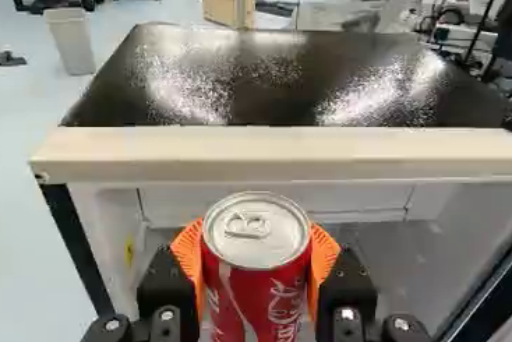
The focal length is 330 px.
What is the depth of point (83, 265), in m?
0.322
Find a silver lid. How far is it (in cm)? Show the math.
Pixel: (257, 231)
Edge pixels: (202, 230), (309, 230)
Span in pixels = 309 - 202 = 107 px
Real span ≈ 5.9 cm
Distance from the camera = focal length · real span / span in pixels = 330 · 5.9 / 107 = 18.2 cm
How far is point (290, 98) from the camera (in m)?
0.349
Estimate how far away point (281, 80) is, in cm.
38.6
